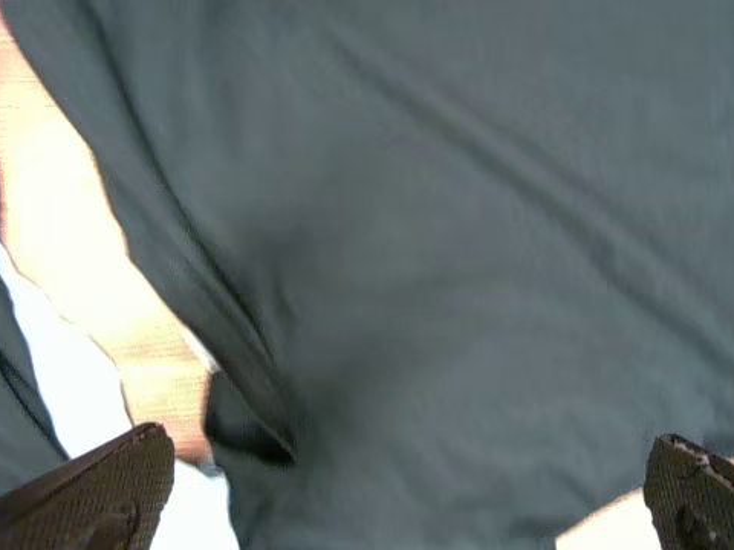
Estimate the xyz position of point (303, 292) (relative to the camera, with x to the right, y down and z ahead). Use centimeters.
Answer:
(-4.2, 1.2, 34.4)

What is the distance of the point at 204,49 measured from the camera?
33.4 centimetres

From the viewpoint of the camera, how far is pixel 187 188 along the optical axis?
338 mm

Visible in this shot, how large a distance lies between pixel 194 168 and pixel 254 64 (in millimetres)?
79

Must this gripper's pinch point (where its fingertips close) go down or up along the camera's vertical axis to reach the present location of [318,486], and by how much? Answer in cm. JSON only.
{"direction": "down", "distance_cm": 11.4}

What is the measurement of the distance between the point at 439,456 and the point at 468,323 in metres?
0.098

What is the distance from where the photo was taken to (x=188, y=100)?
336 mm

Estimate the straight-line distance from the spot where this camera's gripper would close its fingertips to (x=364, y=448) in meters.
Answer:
0.270

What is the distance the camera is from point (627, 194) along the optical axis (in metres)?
0.345

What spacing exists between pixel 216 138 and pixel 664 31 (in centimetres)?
32.6

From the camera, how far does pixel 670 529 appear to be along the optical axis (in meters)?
0.082

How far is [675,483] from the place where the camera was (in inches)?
3.19

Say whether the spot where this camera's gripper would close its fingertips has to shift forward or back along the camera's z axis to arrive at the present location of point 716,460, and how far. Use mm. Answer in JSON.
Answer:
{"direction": "back", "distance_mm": 21}

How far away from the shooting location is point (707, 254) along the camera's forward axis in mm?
348

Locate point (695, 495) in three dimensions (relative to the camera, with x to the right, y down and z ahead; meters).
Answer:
(0.053, 0.036, 0.075)

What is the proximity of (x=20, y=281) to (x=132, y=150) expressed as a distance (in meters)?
0.109

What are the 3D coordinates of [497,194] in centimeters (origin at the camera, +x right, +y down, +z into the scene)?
(9.2, -5.6, 34.3)

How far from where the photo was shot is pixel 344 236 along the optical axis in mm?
342

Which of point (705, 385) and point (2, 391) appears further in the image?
point (705, 385)

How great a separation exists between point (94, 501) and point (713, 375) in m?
0.413

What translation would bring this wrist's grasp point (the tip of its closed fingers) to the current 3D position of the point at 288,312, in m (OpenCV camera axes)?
(-0.061, -0.008, 0.249)

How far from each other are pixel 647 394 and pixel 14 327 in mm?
434

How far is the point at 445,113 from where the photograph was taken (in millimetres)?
340
